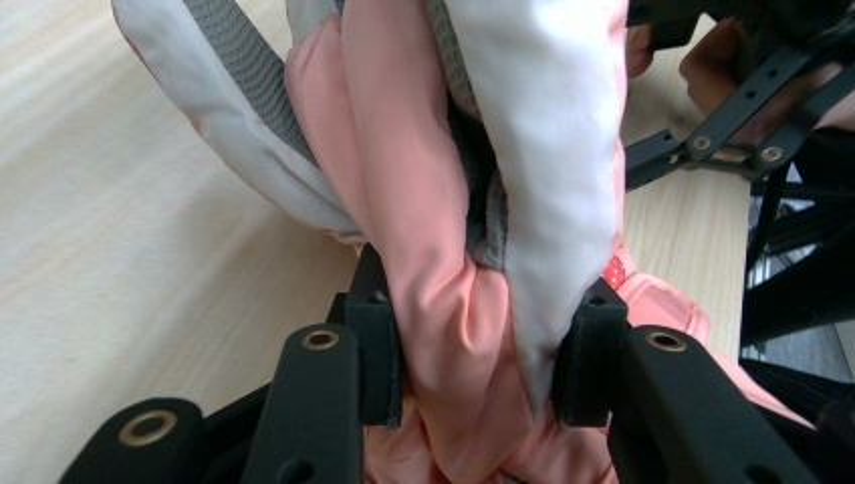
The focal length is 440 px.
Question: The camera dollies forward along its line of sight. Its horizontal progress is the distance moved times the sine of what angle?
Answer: about 30 deg

